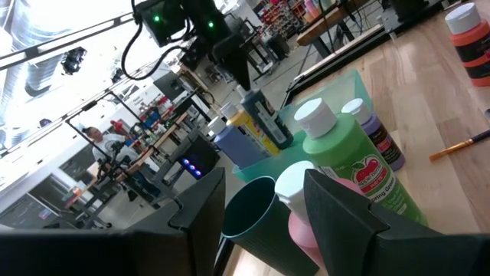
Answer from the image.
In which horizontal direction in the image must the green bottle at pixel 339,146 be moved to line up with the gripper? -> Left
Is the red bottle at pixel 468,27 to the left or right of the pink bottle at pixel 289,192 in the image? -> Right
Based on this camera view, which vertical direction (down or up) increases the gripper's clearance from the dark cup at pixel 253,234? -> Up
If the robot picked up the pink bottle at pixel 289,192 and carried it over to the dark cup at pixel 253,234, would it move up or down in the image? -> Down
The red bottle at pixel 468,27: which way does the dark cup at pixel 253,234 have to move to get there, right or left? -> Right
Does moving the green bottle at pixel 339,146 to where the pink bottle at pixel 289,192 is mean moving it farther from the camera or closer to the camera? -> Closer
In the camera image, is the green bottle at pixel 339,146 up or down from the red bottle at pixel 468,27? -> Down
